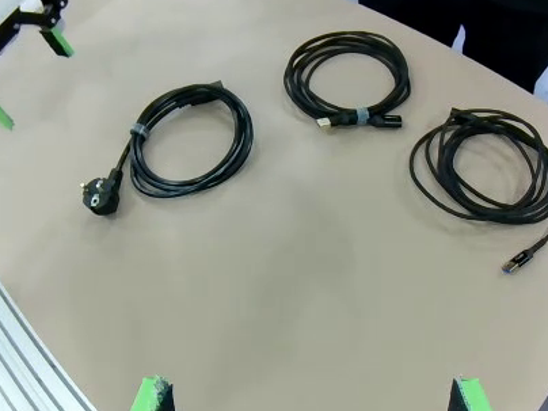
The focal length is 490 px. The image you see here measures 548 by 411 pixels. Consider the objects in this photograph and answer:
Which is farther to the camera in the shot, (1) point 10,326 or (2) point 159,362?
(1) point 10,326

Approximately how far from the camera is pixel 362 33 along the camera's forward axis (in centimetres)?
61.4

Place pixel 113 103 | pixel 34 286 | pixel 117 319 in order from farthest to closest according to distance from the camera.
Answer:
pixel 113 103
pixel 34 286
pixel 117 319

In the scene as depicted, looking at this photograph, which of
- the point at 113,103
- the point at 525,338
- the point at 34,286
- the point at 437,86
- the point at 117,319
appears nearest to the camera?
the point at 525,338

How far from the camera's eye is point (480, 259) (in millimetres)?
452

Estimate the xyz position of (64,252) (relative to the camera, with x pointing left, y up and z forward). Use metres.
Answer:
(0.237, -0.049, 0.519)

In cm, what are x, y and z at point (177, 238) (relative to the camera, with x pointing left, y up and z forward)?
(10.2, -3.3, 50.8)

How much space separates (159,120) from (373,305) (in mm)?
339

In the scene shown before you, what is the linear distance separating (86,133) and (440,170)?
1.431 ft

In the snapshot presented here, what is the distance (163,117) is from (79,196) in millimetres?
141

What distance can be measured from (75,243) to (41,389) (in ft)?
0.79

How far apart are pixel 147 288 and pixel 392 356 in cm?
25.1

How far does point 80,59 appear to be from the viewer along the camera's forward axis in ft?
2.27

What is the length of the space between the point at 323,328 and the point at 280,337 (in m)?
0.04

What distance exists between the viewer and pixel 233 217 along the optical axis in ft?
1.68

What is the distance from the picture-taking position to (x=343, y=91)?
0.58 m

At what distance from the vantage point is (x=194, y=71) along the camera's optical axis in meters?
0.64

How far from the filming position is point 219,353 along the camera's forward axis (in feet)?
1.44

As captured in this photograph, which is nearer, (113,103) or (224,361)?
(224,361)

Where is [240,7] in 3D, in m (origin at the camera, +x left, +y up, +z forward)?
(0.051, 0.297, 0.696)

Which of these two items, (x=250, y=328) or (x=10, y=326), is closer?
(x=250, y=328)

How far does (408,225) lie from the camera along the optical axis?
48.1cm

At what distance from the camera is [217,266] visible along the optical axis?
0.48 metres
